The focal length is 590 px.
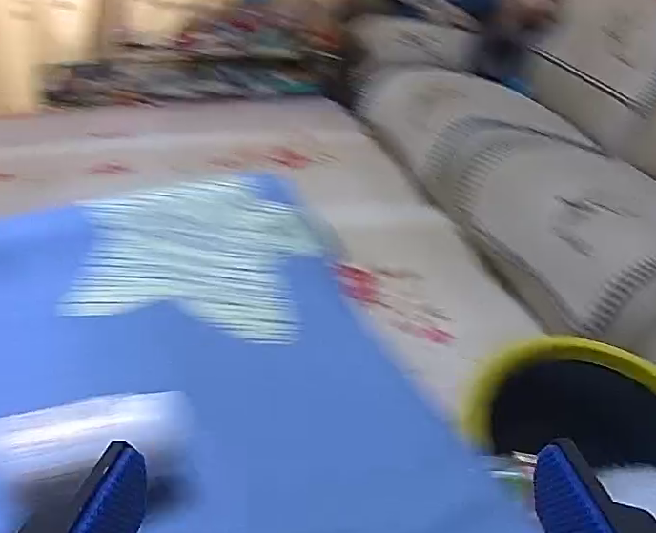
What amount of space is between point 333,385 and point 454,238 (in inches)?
50.22

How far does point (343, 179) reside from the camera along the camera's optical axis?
1803 millimetres

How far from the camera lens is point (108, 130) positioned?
2.029m

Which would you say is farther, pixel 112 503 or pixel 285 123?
pixel 285 123

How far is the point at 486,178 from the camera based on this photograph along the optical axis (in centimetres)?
142.1

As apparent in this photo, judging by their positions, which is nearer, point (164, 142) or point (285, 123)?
point (164, 142)

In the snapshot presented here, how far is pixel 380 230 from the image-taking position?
156.6cm

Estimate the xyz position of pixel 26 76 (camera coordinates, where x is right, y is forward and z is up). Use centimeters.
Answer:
(-140.1, 238.5, 90.2)

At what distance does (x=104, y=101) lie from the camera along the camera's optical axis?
2.292 meters

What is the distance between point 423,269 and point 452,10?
123.7cm

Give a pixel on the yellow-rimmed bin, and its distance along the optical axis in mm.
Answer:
(587, 353), 455 mm

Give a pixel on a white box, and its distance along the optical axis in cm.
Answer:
(82,436), 22.7 cm

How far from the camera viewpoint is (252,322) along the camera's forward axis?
0.370m

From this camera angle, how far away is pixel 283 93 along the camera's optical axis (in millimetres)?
2440

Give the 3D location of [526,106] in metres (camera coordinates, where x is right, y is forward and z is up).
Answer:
(0.639, 1.779, 0.524)

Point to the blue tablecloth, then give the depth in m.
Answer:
(319, 418), 0.312 m

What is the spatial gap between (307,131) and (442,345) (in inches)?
47.33

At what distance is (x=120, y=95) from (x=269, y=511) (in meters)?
2.365

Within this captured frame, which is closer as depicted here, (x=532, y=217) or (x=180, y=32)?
(x=532, y=217)

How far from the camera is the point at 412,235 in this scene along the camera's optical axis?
155.9cm
